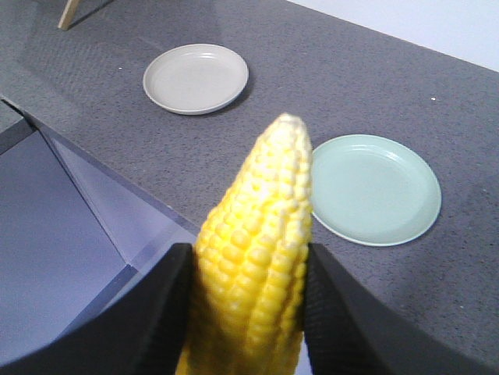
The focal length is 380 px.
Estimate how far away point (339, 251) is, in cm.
52.4
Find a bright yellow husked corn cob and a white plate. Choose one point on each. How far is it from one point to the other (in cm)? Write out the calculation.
Bright yellow husked corn cob: pixel (250, 248), depth ≈ 10.7 cm
White plate: pixel (376, 195), depth ≈ 57.0 cm
Difference across the image ≈ 18.7 cm
Depth difference = 57.0 − 10.7 = 46.3 cm
Total distance = √(difference across the image² + depth difference²) = √(18.7² + 46.3²) = 49.9 cm
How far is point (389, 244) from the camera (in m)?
0.51
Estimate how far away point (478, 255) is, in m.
0.52
